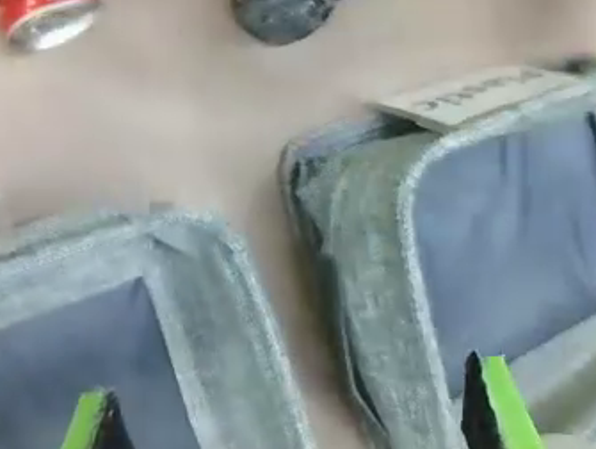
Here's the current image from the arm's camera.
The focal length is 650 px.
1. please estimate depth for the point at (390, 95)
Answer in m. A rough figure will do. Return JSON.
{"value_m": 0.39}
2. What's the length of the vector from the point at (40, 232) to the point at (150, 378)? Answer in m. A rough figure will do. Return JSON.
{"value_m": 0.11}
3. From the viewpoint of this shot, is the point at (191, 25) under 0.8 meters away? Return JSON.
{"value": true}
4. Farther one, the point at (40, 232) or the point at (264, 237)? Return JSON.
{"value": "point at (264, 237)"}
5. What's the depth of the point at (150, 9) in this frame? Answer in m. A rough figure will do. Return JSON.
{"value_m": 0.33}
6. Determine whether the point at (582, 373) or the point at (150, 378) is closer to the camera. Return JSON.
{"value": "point at (150, 378)"}
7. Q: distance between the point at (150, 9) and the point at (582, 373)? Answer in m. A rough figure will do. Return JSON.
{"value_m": 0.38}
